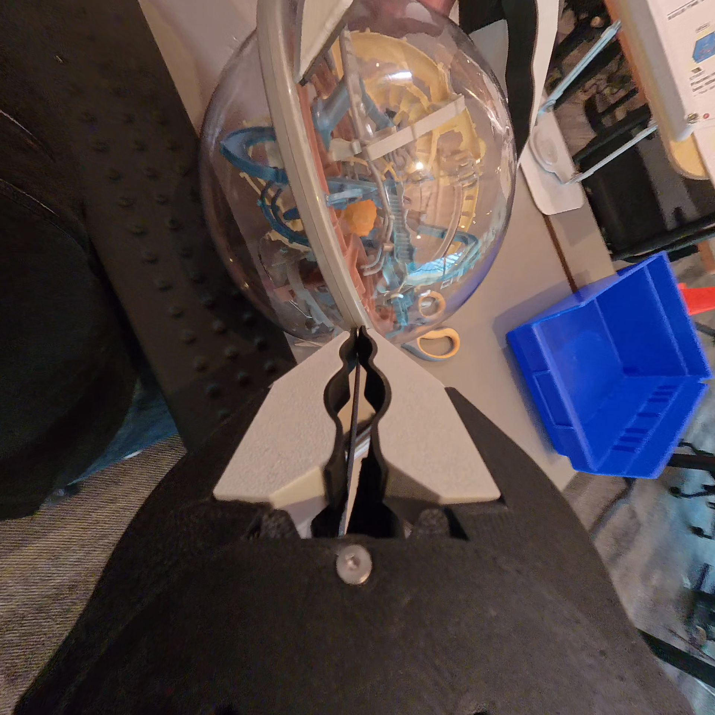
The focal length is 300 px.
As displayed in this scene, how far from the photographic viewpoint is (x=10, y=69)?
15.9cm

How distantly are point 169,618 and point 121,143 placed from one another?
0.304 m

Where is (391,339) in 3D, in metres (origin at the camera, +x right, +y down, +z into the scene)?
(0.020, -0.010, 0.175)

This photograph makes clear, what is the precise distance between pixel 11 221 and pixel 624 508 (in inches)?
102.73

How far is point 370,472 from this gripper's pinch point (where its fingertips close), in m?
0.182

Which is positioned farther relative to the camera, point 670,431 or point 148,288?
point 670,431

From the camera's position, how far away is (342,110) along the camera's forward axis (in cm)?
12.0

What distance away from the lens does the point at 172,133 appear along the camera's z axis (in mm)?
241

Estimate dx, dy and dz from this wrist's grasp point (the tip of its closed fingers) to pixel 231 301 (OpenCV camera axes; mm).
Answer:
(-102, -30, 89)

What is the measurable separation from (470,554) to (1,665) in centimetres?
118.9

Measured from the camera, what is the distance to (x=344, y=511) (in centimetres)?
26.8

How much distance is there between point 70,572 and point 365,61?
1128 mm

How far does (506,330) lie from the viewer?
0.418 meters

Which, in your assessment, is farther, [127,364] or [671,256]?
[671,256]

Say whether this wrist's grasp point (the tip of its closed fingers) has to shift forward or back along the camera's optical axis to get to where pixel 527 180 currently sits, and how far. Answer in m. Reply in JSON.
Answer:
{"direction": "forward", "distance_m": 0.345}

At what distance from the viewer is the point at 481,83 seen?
140 mm

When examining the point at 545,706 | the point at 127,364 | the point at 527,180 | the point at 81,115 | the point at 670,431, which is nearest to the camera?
the point at 545,706

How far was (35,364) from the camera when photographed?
18.2 centimetres

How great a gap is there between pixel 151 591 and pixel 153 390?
0.344 metres

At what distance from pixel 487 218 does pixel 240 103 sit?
13.2 centimetres

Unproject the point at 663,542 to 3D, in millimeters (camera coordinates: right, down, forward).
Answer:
(1969, 1191, 1928)

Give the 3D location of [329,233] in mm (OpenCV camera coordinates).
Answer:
(-11, -50, 120)

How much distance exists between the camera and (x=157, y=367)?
0.213 metres

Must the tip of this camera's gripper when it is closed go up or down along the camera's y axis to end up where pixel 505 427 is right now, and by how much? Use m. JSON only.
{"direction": "down", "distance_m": 0.105}

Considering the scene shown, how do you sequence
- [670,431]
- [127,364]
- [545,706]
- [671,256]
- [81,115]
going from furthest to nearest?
[671,256] → [670,431] → [127,364] → [81,115] → [545,706]

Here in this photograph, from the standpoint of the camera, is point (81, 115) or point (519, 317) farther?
point (519, 317)

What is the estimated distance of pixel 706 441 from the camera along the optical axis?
2.516 m
